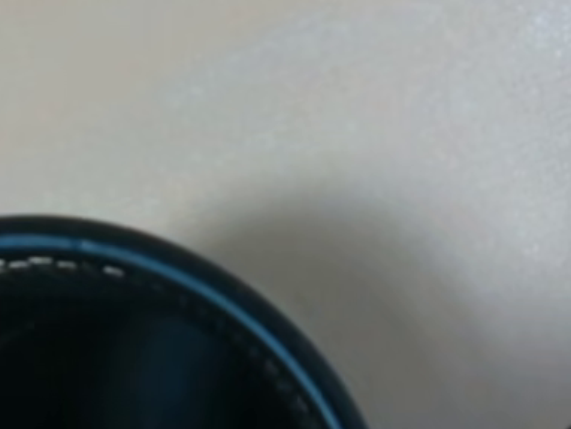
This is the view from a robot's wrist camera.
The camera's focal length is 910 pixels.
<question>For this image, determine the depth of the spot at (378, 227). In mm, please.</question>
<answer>Roughly 192 millimetres</answer>
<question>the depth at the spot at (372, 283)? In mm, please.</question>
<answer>Roughly 189 millimetres</answer>
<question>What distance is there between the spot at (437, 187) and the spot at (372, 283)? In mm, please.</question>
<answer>Roughly 25 millimetres</answer>
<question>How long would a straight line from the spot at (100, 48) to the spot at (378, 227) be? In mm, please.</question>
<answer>Roughly 72 millimetres</answer>
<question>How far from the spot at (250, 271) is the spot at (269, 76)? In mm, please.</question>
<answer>Roughly 45 millimetres</answer>
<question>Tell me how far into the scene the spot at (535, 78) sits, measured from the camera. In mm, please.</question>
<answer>Roughly 200 millimetres</answer>
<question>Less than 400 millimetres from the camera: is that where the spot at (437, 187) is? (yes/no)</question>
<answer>Yes</answer>
